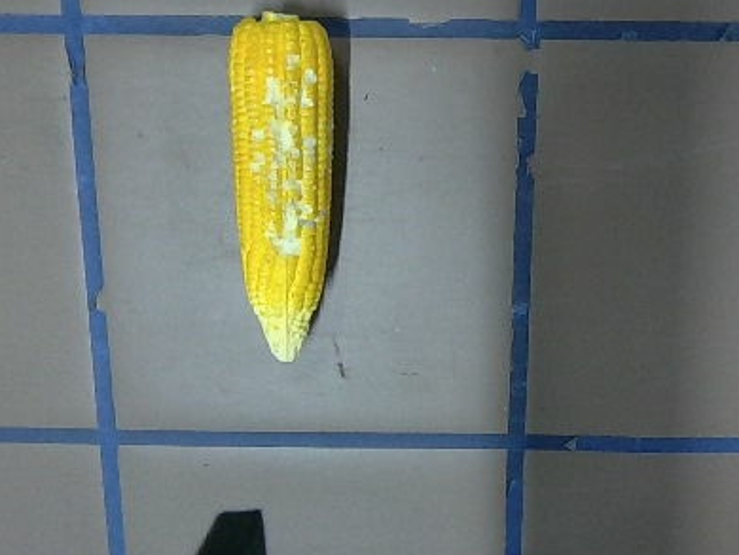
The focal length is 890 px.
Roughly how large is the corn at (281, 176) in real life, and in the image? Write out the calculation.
Real span ~ 18.5 cm
Edge pixels: (281, 16), (281, 360)
Span in pixels = 360 - 16 = 344 px
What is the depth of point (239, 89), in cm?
43.0
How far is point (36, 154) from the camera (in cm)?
48.4
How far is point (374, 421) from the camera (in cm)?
52.5
